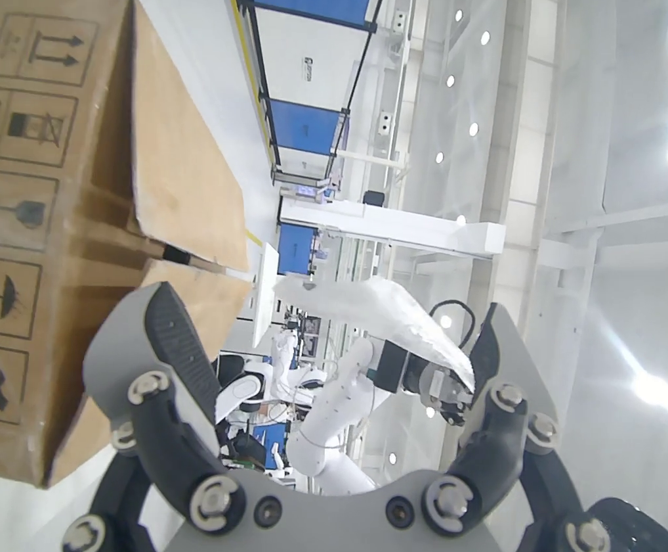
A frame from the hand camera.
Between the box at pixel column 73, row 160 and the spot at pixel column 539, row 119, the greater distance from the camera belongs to the spot at pixel column 539, row 119.
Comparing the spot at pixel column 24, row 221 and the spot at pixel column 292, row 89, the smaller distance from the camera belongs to the spot at pixel column 24, row 221.
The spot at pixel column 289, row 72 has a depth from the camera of 11.1 ft.
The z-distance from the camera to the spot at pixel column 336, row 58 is 10.1 ft.
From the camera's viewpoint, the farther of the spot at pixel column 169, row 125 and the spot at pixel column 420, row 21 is the spot at pixel column 420, row 21.
